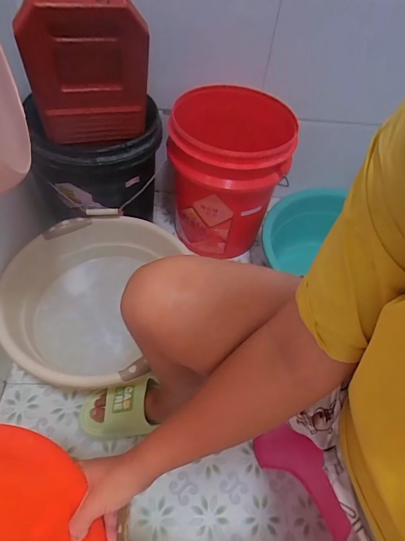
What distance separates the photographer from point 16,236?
3.212ft

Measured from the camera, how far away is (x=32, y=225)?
38.82 inches

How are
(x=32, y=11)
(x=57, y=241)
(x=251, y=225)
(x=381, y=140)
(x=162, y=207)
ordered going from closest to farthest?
1. (x=381, y=140)
2. (x=32, y=11)
3. (x=57, y=241)
4. (x=251, y=225)
5. (x=162, y=207)

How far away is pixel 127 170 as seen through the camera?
76.6 cm

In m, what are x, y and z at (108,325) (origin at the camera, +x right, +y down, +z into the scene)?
(-0.227, 0.134, 0.818)

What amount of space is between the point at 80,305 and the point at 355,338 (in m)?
0.70

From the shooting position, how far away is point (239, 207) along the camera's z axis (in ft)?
2.80

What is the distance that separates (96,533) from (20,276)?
61.3 centimetres

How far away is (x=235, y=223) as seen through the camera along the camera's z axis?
90.3 centimetres

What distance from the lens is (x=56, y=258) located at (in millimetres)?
856

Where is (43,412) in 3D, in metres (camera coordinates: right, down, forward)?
(-0.343, 0.307, 0.731)

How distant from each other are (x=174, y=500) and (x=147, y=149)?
0.73 meters

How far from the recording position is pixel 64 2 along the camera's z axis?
0.47 meters

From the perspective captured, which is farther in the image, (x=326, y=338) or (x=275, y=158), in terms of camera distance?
(x=275, y=158)

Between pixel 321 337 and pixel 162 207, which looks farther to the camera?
pixel 162 207

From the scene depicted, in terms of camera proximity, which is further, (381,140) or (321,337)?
(321,337)

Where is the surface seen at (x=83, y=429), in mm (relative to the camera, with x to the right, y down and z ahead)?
(-247, 329, 701)

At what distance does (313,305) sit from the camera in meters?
0.29

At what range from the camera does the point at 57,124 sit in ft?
2.19

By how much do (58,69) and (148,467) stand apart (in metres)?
0.63

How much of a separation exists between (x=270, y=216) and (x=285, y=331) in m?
0.65

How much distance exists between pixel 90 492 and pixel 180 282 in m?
0.25

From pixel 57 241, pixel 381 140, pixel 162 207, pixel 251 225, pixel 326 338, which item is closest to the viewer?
pixel 381 140
